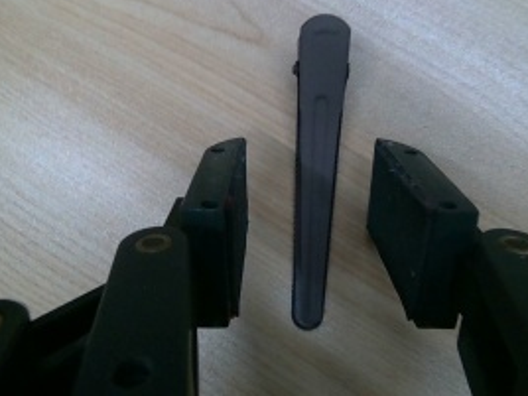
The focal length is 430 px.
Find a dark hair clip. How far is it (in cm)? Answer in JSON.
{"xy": [318, 160], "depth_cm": 10.9}
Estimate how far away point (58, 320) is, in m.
0.06
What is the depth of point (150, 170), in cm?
11.9
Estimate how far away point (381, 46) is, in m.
0.12
